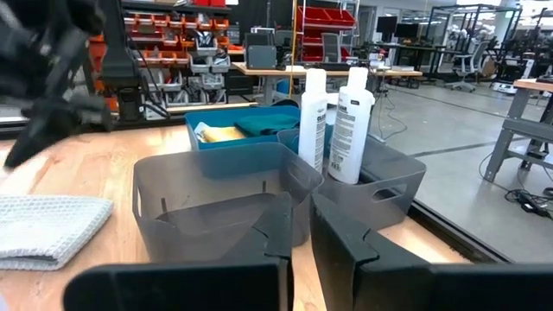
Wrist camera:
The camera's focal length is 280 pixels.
the surface at 485,17 vs the surface at 26,253 farther: the surface at 485,17
greater camera distance (the surface at 268,72, the surface at 355,243): the surface at 268,72
depth reading for the surface at 445,239: 34 cm
